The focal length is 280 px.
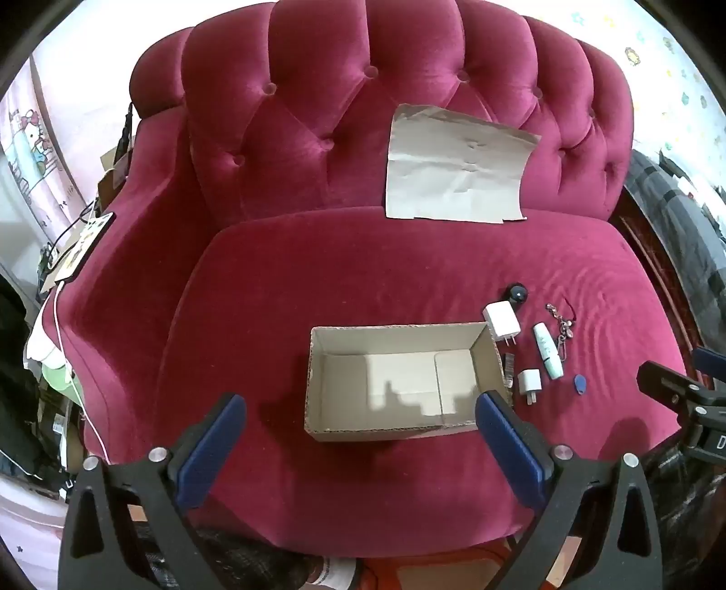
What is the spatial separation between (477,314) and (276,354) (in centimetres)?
30.0

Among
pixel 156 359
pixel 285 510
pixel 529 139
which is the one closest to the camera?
pixel 285 510

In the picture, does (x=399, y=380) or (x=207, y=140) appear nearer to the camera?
(x=399, y=380)

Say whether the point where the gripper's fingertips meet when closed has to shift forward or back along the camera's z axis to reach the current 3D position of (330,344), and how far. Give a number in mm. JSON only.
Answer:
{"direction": "forward", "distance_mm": 217}

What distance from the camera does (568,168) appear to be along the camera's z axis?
1.557 ft

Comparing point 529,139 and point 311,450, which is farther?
point 529,139

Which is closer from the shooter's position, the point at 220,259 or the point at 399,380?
the point at 399,380

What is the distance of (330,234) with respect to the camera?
501mm

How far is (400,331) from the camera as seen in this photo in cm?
32.1

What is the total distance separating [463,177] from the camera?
0.498m

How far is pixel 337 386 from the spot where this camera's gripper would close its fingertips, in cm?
22.5

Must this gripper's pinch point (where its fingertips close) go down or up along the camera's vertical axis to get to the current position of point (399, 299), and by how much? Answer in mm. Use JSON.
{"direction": "up", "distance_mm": 54}

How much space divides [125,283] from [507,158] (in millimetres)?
732

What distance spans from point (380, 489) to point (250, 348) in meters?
0.260

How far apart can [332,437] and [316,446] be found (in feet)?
0.171

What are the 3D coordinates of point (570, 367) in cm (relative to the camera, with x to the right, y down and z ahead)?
(32.6, 8.6, 34.4)

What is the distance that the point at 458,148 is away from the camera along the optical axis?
1.478ft

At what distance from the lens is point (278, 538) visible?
0.241 meters

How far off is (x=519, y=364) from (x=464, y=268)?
0.600ft

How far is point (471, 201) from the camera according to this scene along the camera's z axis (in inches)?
20.30

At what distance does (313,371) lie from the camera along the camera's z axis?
11.70 inches

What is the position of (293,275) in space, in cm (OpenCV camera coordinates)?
(-11.5, -6.1, 45.0)

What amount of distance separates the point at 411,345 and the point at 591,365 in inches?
12.59

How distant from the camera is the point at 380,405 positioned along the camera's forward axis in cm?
33.1

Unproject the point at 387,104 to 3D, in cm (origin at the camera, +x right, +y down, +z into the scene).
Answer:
(4.5, -37.8, 40.3)

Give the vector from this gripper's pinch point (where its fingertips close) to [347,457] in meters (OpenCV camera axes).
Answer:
(-0.018, 0.137, 0.169)

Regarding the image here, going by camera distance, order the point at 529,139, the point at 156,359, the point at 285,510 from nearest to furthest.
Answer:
the point at 285,510
the point at 156,359
the point at 529,139
